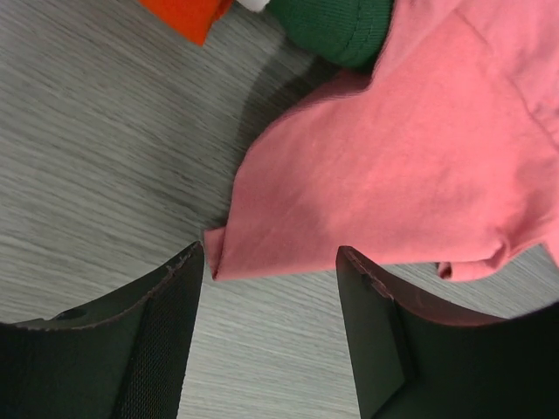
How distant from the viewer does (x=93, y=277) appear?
0.470ft

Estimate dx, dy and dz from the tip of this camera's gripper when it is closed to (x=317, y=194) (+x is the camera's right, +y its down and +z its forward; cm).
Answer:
(2.1, -2.6, 1.2)

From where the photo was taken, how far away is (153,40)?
4.76 inches

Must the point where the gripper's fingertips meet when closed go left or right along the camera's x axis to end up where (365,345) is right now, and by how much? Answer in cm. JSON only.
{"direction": "right", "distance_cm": 2.9}

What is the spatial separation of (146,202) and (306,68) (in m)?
0.086

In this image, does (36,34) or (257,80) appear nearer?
(36,34)

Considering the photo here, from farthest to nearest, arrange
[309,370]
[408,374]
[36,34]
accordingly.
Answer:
[309,370]
[36,34]
[408,374]

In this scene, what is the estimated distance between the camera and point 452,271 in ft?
0.686

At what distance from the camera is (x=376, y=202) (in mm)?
174

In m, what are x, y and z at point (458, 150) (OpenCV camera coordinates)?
(0.096, -0.033, 0.183)

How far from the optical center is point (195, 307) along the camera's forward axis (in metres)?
0.132

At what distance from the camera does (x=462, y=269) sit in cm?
20.7

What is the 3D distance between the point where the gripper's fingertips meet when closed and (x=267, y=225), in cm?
1.5

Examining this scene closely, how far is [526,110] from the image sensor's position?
0.620 ft

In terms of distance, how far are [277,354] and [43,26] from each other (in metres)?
0.179

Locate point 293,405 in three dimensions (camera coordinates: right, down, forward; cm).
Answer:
(0.8, 12.0, 21.1)

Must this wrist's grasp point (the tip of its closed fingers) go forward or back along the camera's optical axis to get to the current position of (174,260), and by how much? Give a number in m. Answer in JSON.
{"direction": "back", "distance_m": 0.027}

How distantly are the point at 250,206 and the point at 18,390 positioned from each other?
11.4cm

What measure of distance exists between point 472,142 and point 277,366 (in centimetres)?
16.4

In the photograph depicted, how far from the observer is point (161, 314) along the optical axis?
9.2cm

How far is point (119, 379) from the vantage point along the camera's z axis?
0.220ft

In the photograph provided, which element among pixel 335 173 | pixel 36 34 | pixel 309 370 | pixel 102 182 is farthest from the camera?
pixel 309 370

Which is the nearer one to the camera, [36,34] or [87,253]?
[36,34]

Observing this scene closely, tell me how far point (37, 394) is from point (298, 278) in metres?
0.137

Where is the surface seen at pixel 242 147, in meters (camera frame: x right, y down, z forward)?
(-0.016, -0.027, 0.145)

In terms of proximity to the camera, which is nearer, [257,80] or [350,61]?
[350,61]

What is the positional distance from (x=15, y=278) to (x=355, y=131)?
0.154 m
